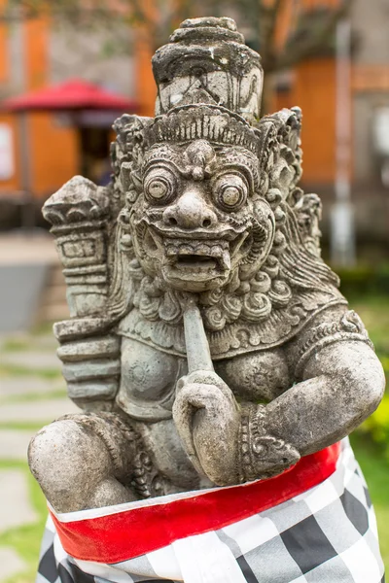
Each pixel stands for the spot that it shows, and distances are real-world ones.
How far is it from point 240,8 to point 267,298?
21.0ft

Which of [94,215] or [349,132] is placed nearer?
[94,215]

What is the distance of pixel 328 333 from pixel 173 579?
689 mm

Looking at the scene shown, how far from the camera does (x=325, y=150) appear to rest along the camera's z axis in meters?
10.0

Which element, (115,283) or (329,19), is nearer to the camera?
(115,283)

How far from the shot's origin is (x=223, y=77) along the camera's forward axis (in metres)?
1.75

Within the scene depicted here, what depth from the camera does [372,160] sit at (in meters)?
9.95

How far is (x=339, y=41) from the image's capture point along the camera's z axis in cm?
950

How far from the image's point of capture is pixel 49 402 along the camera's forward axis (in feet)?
16.4

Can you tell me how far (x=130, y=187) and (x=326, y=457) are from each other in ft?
2.80

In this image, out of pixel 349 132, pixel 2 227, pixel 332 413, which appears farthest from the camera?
pixel 2 227

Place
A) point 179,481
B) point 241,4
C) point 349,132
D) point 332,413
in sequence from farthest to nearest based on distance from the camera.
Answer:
point 349,132, point 241,4, point 179,481, point 332,413

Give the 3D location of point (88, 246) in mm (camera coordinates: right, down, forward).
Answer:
(-291, -124, 2004)

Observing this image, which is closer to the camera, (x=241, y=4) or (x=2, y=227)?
(x=241, y=4)

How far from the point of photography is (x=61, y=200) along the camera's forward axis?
2.00m

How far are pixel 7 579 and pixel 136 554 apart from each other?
1212 millimetres

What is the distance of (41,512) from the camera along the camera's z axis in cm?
335

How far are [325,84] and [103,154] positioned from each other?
3968mm

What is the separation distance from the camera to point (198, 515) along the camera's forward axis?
1.76 m

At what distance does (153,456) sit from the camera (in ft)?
6.19

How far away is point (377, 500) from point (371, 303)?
5.03 metres

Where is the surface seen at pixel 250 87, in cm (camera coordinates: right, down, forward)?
(14, -50, 179)

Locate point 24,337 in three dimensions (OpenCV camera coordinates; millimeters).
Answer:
(-1607, 437, 6945)
